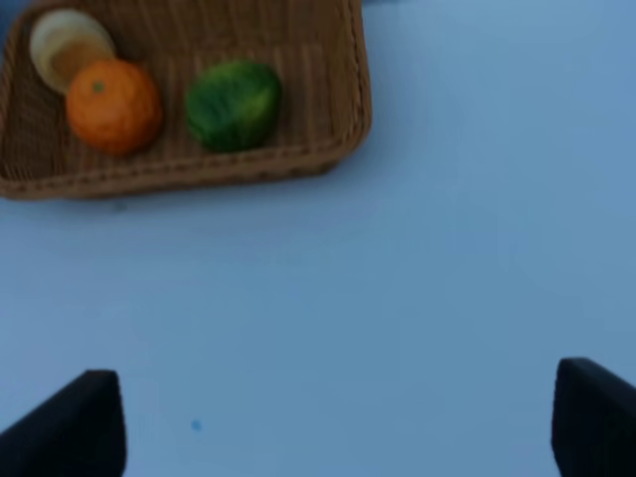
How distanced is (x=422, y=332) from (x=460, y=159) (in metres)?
0.152

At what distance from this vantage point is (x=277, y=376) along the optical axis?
0.425m

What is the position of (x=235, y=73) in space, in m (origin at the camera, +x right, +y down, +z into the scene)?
(-0.063, -0.130, 0.463)

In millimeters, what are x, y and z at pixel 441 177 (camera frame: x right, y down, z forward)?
(101, -53, 485)

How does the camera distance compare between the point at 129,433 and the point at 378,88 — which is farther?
the point at 378,88

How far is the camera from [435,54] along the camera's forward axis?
0.544 m

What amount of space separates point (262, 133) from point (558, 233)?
23.8 centimetres

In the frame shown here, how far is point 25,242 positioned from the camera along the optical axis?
0.498 metres

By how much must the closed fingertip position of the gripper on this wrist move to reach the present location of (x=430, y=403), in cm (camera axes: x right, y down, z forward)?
(7.2, 7.8, 28.5)

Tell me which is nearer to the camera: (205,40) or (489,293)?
(489,293)

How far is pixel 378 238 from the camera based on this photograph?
18.36 inches

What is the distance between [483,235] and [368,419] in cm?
16.5

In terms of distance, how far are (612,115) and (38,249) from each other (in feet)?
1.580

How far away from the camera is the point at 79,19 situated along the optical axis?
49.0cm

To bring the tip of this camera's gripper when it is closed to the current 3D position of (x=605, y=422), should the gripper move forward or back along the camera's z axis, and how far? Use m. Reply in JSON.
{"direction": "back", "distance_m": 0.022}

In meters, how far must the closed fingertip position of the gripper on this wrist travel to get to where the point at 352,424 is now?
0.299

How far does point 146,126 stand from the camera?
48.5 centimetres

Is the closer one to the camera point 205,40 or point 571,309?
point 571,309

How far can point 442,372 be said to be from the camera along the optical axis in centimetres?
41.4

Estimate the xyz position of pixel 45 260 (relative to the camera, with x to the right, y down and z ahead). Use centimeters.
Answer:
(-21.9, 1.5, 48.8)

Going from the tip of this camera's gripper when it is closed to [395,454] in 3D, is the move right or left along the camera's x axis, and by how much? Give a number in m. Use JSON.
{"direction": "right", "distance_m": 0.046}

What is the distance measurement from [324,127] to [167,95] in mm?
147

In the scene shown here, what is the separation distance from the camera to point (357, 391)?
0.414 metres

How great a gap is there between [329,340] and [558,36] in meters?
0.343

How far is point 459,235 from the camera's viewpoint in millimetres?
460
